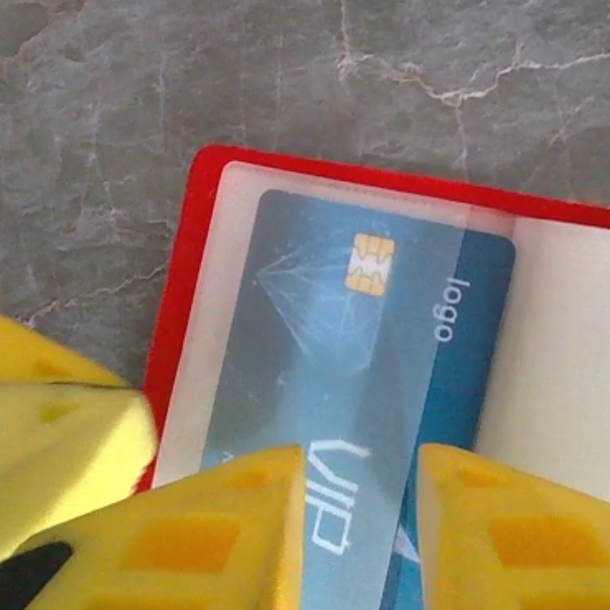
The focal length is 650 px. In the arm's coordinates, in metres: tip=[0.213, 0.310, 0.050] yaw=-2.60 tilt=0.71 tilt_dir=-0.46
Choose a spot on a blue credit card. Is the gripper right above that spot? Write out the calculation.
Blue credit card: at (366, 317)
Where the gripper would land: (419, 446)
Error right in the image ≈ -0.010 m
Error up in the image ≈ 0.024 m
Image right, in the arm's axes = (cos(yaw), sin(yaw)) = (cos(-2.60), sin(-2.60)) = (-0.857, -0.516)
Image up, in the arm's axes = (-sin(yaw), cos(yaw)) = (0.516, -0.857)
Move = error right × image right + error up × image up = -0.010 × (-0.857, -0.516) + 0.024 × (0.516, -0.857) = (0.021, -0.015) m
Target = tip + move = (0.213, 0.310) + (0.021, -0.015) = (0.234, 0.295) m
Distance to move = √(0.021² + (-0.015)²) = 0.026 m
Lined up (within 0.02 m)? 0.026 ≥ 0.02, so no
